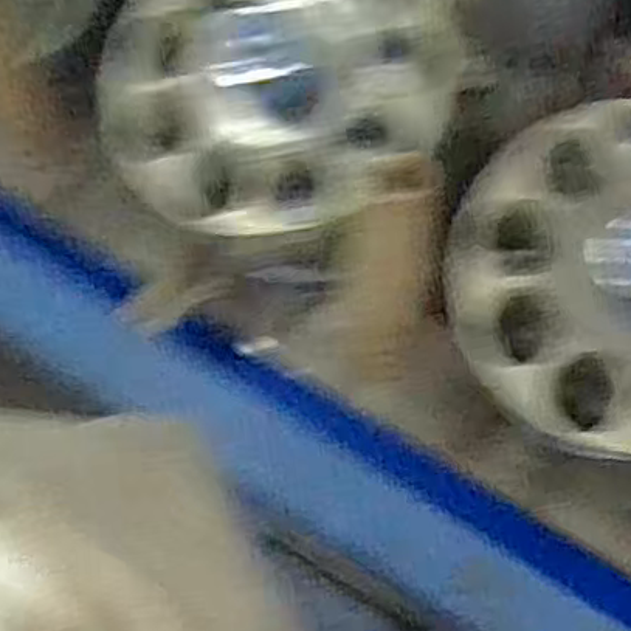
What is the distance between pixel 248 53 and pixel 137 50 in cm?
10.6

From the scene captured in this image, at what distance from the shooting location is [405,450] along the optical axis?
113.4cm

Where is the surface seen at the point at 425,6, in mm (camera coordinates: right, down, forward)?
(84, -232, 690)

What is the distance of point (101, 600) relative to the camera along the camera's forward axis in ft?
1.343

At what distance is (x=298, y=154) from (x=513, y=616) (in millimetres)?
664

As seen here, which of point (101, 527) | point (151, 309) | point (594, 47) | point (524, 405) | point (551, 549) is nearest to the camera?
point (101, 527)

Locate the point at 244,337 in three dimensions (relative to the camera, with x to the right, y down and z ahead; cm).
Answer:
(-9.4, 3.0, 119.0)

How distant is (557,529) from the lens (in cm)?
110.7

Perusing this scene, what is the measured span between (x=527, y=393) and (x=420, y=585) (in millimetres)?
539

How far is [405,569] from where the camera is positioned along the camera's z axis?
3.557 ft

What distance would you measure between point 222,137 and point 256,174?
3.7 cm

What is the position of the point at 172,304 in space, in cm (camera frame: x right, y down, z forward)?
(-18.9, -1.3, 119.9)

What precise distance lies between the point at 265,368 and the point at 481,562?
0.374 meters

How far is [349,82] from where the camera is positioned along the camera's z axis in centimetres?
66.2

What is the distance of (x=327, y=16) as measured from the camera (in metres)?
0.656

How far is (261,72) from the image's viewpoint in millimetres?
670

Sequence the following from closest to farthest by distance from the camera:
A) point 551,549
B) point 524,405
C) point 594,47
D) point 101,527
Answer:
point 101,527
point 524,405
point 594,47
point 551,549

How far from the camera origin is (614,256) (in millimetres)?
572

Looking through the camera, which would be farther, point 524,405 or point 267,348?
point 267,348

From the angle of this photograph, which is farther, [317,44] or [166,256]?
[166,256]

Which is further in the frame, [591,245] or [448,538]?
[448,538]

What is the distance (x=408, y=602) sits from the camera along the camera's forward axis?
1.067m

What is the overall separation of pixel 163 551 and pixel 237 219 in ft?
0.808
